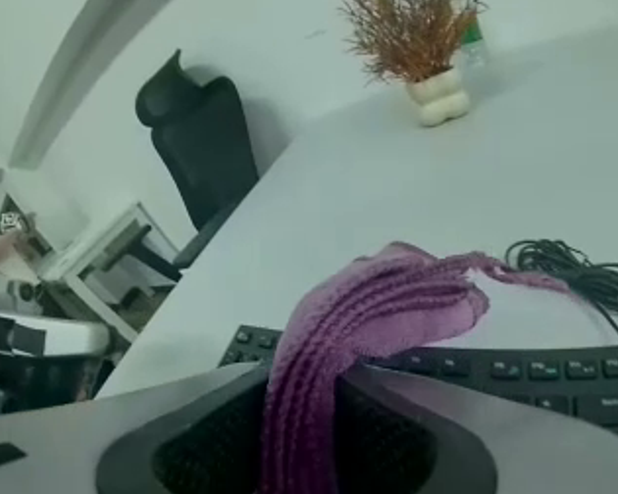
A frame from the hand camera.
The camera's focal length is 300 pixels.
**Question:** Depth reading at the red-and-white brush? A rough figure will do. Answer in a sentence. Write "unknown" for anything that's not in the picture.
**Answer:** unknown

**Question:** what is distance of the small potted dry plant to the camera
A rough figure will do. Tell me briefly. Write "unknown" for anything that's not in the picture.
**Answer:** Estimated at 38 centimetres.

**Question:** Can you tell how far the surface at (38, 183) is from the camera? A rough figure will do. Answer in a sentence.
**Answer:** The camera is 178 centimetres from the surface at (38, 183).

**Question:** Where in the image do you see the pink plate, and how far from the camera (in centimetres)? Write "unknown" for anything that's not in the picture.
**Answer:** unknown

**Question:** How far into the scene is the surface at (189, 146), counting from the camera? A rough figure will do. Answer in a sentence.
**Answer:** It's roughly 97 centimetres from the lens.

